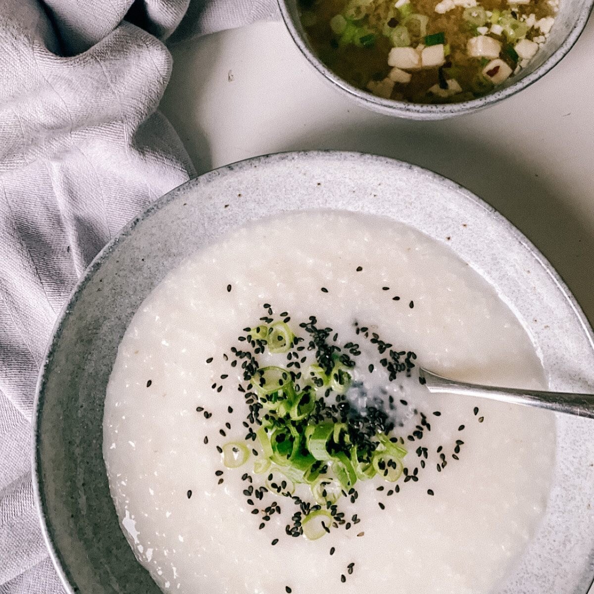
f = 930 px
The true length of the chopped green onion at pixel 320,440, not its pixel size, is 13 millimetres.
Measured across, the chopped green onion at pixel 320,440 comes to 8 millimetres.
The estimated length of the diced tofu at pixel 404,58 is 12 millimetres.
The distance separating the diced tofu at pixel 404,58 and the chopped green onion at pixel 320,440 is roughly 142 millimetres.
